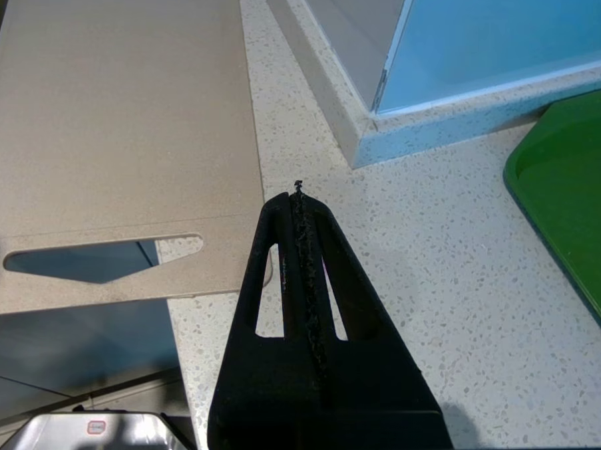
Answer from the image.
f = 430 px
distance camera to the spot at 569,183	36.1 cm
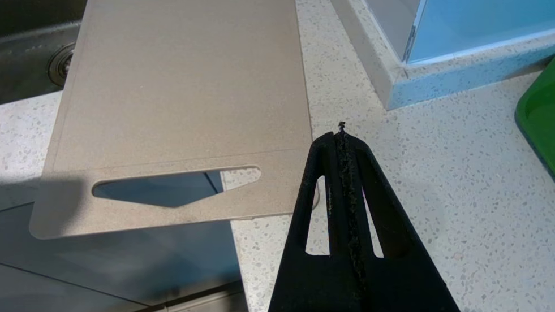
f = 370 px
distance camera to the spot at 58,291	70.0 cm
